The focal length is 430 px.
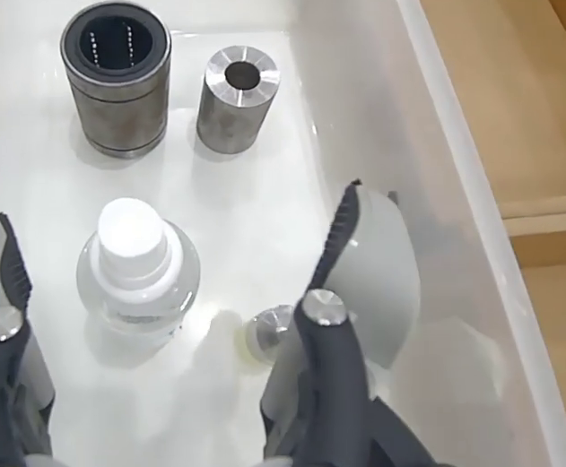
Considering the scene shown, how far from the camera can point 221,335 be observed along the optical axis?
0.735 feet

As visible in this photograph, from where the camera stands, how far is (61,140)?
23.1 centimetres

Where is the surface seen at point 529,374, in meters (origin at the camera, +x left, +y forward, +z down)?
(-0.075, 0.150, 0.044)

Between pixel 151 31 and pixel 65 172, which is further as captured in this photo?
pixel 65 172

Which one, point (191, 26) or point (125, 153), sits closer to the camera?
point (125, 153)

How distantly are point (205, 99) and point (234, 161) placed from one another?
4.7 centimetres

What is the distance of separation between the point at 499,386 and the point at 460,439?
0.117 feet

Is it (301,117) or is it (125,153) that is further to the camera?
(301,117)

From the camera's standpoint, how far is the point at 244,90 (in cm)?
21.2

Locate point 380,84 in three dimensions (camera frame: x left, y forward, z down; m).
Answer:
(-0.044, 0.209, -0.069)

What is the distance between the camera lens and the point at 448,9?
33.4 centimetres

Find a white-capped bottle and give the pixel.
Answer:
(138, 271)

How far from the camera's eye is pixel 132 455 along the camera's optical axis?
0.642 feet

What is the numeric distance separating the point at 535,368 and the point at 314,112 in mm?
181

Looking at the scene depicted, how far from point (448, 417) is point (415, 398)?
2.0 centimetres

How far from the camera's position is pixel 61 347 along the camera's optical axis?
7.85 inches

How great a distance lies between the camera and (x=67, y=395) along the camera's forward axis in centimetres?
19.4

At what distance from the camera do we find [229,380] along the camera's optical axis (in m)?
0.219
